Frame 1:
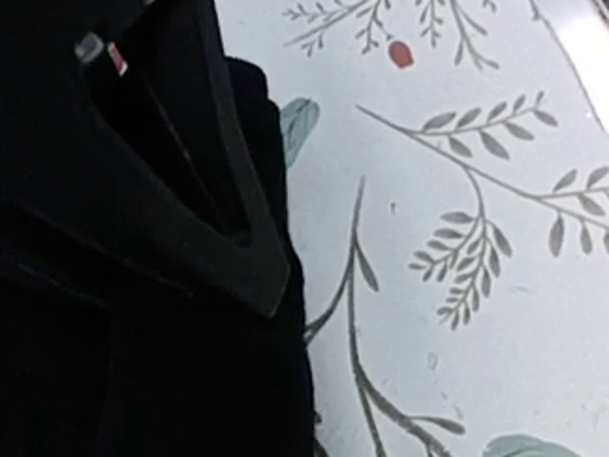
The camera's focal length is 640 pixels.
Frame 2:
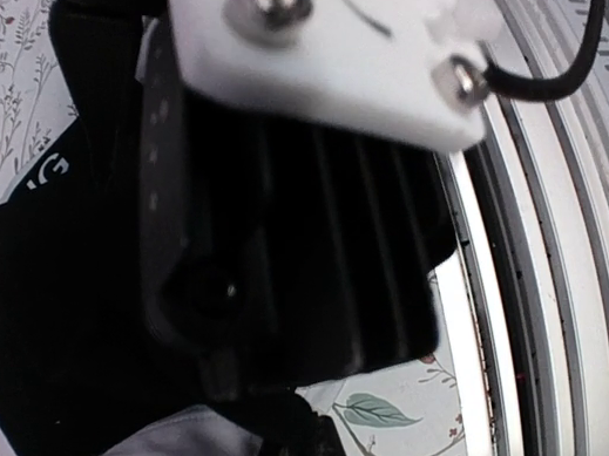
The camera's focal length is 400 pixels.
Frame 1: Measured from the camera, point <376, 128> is 0.152 m away.
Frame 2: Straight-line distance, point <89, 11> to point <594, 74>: 0.251 m.
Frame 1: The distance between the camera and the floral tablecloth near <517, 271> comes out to 0.132 m.
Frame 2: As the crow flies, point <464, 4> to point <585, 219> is 0.170 m.
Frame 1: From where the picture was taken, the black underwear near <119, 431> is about 0.111 m away.
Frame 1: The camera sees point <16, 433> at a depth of 0.146 m.
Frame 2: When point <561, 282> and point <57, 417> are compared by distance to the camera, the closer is point <57, 417>.
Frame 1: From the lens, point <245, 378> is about 0.116 m away.
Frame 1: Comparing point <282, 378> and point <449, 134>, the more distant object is point <449, 134>.
